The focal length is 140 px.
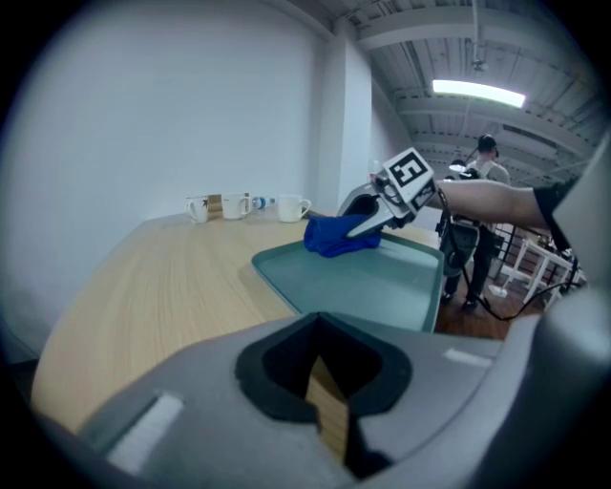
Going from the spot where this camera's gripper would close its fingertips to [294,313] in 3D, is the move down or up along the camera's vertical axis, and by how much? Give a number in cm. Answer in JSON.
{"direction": "down", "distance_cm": 2.5}

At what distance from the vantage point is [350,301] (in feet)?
0.546

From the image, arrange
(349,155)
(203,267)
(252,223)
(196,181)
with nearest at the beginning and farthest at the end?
1. (203,267)
2. (252,223)
3. (196,181)
4. (349,155)

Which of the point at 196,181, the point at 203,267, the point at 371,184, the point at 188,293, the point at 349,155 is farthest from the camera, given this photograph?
the point at 349,155

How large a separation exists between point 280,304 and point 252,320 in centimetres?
3.6

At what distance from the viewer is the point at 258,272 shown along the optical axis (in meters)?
0.199

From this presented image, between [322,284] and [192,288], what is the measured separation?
17.6 cm

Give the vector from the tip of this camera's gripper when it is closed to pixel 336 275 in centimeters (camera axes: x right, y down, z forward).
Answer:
(3.4, -0.3, 10.7)

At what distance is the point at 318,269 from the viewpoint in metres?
0.223

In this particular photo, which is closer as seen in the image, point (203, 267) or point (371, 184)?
point (203, 267)

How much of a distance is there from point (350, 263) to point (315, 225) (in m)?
0.091

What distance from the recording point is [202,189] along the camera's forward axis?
0.655 metres

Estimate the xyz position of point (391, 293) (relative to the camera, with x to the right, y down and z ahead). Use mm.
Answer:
(114, 71, 177)

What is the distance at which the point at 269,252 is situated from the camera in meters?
0.241

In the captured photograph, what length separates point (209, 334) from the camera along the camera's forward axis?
103 mm

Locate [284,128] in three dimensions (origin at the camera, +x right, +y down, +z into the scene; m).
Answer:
(-0.179, -0.804, 0.846)

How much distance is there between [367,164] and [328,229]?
4.462 ft

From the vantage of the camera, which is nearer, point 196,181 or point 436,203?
point 436,203

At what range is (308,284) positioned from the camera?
0.192 metres

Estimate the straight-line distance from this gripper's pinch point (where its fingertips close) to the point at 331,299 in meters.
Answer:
0.064

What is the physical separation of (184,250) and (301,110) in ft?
4.018

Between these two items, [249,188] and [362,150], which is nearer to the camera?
[249,188]

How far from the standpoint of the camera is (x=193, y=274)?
0.181 m

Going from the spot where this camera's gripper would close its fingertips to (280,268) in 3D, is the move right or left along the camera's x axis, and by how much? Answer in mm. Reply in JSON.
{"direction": "left", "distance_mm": 53}

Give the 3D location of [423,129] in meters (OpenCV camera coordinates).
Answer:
(2.939, -2.938, 2.537)

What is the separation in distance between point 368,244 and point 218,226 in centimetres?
43.9

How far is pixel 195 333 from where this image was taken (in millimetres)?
100
